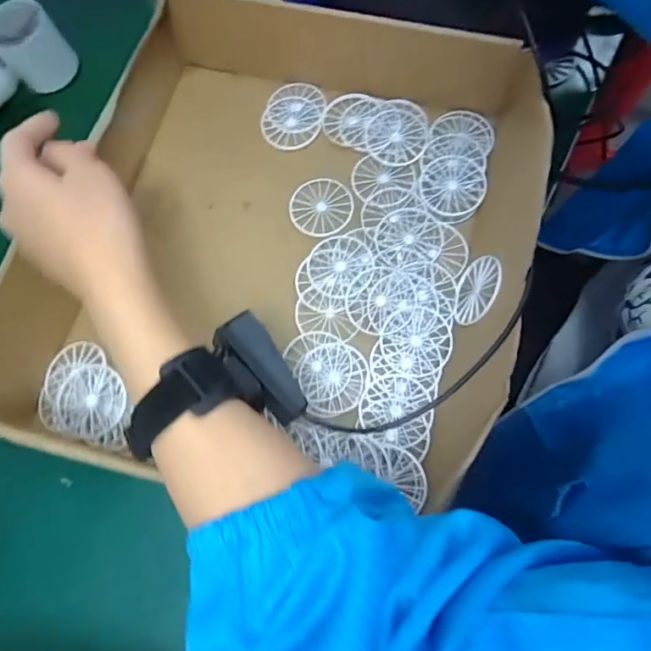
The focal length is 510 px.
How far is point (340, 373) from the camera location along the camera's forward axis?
0.37 metres

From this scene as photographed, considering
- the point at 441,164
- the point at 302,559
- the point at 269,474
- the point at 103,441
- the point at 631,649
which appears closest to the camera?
the point at 631,649

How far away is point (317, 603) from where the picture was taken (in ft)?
0.65

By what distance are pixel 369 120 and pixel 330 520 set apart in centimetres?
33.3

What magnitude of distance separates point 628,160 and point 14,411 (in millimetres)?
483

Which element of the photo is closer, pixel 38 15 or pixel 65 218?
pixel 65 218

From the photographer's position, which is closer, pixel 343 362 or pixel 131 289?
pixel 131 289

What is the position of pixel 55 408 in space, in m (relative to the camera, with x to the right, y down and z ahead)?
(-0.196, 0.061, 0.369)

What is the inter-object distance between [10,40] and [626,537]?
56.8 centimetres

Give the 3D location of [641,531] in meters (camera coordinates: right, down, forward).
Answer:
(0.130, 0.085, 0.210)

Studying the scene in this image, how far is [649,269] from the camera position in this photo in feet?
1.02

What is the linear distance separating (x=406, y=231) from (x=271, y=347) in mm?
154

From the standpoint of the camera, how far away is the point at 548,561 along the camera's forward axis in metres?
0.20

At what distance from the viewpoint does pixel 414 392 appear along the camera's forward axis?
0.36 meters

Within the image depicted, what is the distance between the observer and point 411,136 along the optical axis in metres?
0.42

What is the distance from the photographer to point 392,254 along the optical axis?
1.283 feet

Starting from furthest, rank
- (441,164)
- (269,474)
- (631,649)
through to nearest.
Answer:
(441,164)
(269,474)
(631,649)

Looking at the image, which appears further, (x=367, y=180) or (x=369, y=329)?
(x=367, y=180)

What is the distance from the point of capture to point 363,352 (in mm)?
377

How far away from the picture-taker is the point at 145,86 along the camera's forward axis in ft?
1.37

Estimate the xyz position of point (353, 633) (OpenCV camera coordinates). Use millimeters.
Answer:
(10, 113, 187)

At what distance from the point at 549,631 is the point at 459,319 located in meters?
0.23

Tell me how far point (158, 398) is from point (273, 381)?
0.229 ft
